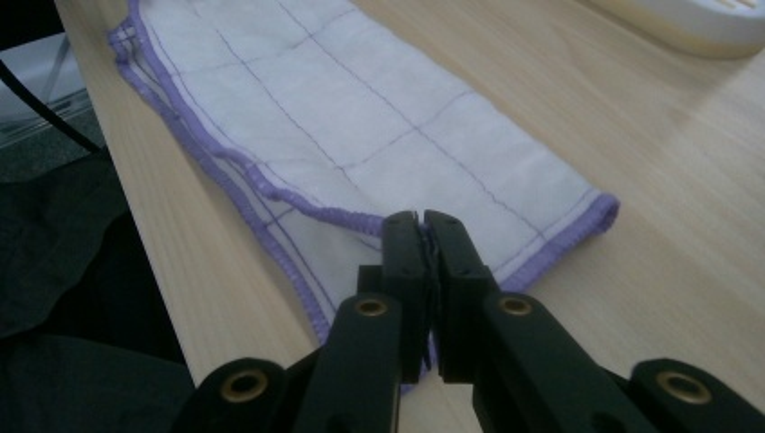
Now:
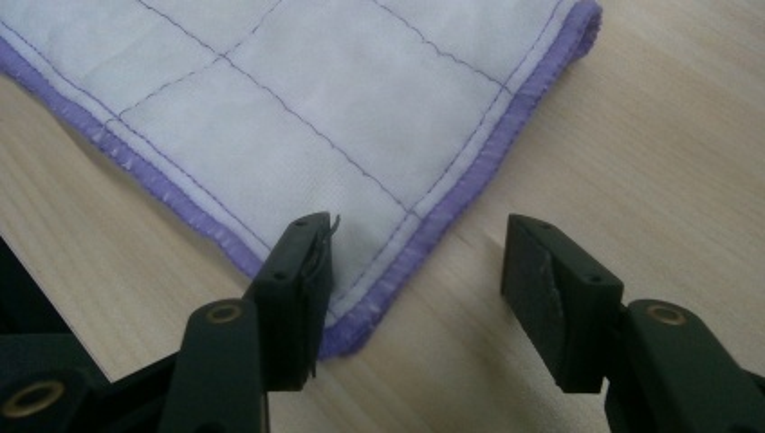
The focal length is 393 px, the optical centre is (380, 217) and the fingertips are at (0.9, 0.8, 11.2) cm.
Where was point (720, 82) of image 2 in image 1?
[710, 269]
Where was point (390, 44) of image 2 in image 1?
[460, 186]
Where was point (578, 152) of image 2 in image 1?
[583, 301]
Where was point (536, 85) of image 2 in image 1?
[565, 239]
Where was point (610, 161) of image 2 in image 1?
[609, 314]
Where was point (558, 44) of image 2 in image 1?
[585, 217]
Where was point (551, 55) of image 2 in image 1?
[579, 222]
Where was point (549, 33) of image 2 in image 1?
[579, 208]
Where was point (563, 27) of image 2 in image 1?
[590, 207]
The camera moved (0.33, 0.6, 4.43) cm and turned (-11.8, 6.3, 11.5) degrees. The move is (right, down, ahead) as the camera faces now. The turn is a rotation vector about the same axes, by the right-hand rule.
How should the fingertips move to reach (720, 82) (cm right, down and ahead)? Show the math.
Match in image 1: (710, 269)
Lens distortion: small
Corrected for the turn = (710, 269) rotated by (11.8, -6.3, -11.5) degrees = (641, 129)
Disparity in x = 641 − 720 = -79 px
Pixels from centre = 641 − 380 = 261 px
Depth = (focal length × move right − pixels from centre × move ahead) ÷ disparity = (393 × 0.33 − 261 × 4.43) ÷ (-79) = (129.69 − 1156.23) ÷ (-79) = -1026.54 ÷ (-79) = 13.0 cm
Right of the camera ≈ 11.4 cm
Down from the camera ≈ -4.5 cm
Offset = (right, down, depth) − fingertips = (11.4, -4.5, 13.0) − (0.9, 0.8, 11.2) = (10.5, -5.3, 1.8) cm
If I closed now, would that point be between the fingertips? no
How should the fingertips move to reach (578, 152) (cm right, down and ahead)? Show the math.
Match in image 1: (583, 301)
Lens distortion: small
Corrected for the turn = (583, 301) rotated by (11.8, -6.3, -11.5) degrees = (533, 182)
Disparity in x = 533 − 578 = -45 px
Pixels from centre = 533 − 380 = 153 px
Depth = (focal length × move right − pixels from centre × move ahead) ÷ disparity = (393 × 0.33 − 153 × 4.43) ÷ (-45) = (129.69 − 677.79) ÷ (-45) = -548.1 ÷ (-45) = 12.2 cm
Right of the camera = (x − centre x) × depth ÷ focal length = (578 − 380) × 12.2 ÷ 393 = 6.1 cm
Down from the camera = (y − centre y) × depth ÷ focal length = (152 − 217) × 12.2 ÷ 393 = -2.0 cm
Offset = (right, down, depth) − fingertips = (6.1, -2.0, 12.2) − (0.9, 0.8, 11.2) = (5.2, -2.8, 1.0) cm
If I closed now, would that point be between the fingertips? no
